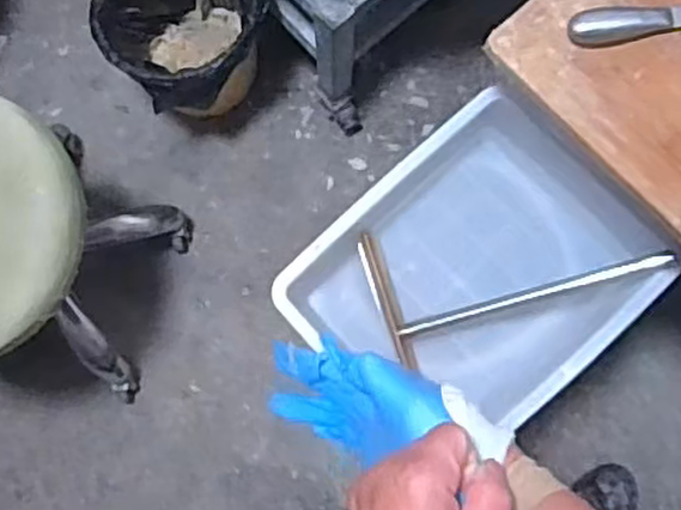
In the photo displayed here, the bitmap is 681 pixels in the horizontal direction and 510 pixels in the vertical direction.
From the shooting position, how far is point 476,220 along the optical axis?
3.253 feet

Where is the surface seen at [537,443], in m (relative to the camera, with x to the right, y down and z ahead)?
(0.284, 0.273, 1.259)

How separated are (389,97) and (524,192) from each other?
443 mm

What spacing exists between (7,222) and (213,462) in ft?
1.930

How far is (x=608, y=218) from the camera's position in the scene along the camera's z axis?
0.952 meters

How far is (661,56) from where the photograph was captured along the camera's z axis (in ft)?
2.571

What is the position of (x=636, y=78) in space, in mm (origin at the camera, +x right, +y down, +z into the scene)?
(276, -170, 785)

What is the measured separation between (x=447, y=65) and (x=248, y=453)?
72.0 centimetres

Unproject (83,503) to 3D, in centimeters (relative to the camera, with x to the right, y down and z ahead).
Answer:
(-41.2, 39.3, 126.6)

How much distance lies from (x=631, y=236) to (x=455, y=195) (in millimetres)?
197

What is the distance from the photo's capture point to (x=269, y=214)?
1.329 metres

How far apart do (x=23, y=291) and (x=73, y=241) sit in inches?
3.22

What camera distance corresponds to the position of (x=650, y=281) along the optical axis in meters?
0.901

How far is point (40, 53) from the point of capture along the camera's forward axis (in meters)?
1.378

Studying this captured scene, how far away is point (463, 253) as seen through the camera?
0.988m

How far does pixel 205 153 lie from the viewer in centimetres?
133.5

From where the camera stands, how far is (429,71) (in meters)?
1.363
